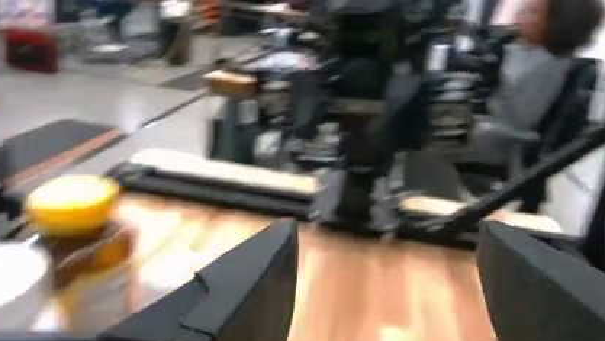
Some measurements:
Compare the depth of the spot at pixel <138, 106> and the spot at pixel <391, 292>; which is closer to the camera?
spot at pixel <391, 292>
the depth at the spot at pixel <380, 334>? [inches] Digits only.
19.3
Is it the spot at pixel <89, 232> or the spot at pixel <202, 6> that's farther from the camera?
spot at pixel <202, 6>
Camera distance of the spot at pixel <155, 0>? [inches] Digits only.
221.1
